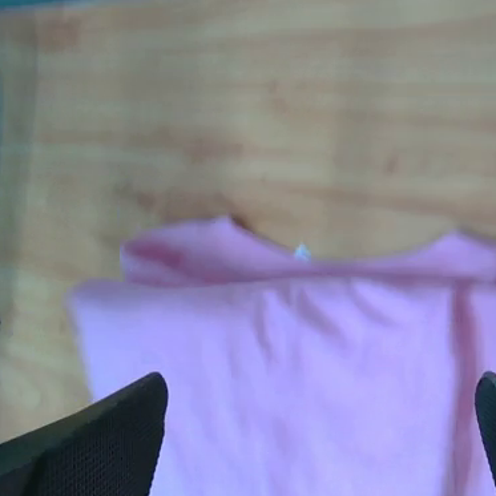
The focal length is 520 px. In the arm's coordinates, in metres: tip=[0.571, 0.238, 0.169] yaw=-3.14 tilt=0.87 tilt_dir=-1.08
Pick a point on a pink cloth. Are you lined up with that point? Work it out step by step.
Pink cloth: pixel (325, 480)
Going straight down, the gripper lands at: (443, 325)
Error right in the image ~ -0.068 m
Error up in the image ~ -0.097 m
Image right, in the arm's axes = (cos(yaw), sin(yaw)) = (cos(-3.14), sin(-3.14)) = (-1.000, -0.002)
Image up, in the arm's axes = (-sin(yaw), cos(yaw)) = (0.002, -1.000)
Move = error right * image right + error up * image up = -0.068 * (-1.000, -0.002) + (-0.097) * (0.002, -1.000) = (0.068, 0.097) m
Target = tip + move = (0.571, 0.238) + (0.068, 0.097) = (0.639, 0.335) m
Distance to move = sqrt(0.068**2 + 0.097**2) = 0.118 m
Lined up (within 0.02 m)? 0.118 >= 0.02, so no
